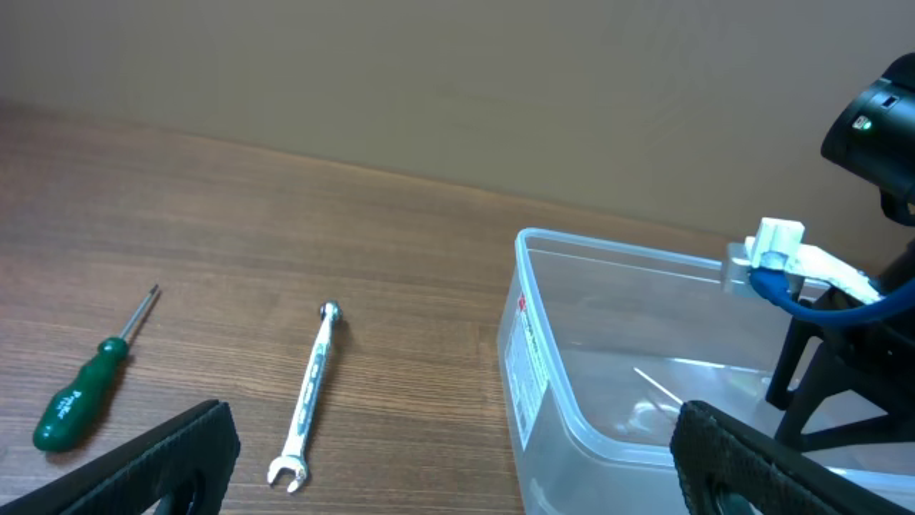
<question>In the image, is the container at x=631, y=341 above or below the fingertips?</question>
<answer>Above.</answer>
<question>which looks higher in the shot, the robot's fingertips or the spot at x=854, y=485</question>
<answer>The robot's fingertips.</answer>
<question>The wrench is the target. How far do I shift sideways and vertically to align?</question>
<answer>89 millimeters left, then 133 millimeters down.</answer>
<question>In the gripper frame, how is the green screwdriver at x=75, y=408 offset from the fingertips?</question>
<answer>200 millimeters left, then 103 millimeters down, then 109 millimeters forward.</answer>
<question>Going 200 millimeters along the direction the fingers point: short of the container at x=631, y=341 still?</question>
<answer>Yes.</answer>
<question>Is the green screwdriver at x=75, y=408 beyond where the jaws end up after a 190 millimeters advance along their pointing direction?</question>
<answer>No.</answer>
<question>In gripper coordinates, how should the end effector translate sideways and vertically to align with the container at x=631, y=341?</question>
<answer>143 millimeters right, then 159 millimeters down.</answer>
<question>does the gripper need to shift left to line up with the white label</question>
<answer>No.</answer>
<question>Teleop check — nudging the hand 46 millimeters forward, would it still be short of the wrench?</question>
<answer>Yes.</answer>
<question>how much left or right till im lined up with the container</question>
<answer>143 millimeters right.</answer>
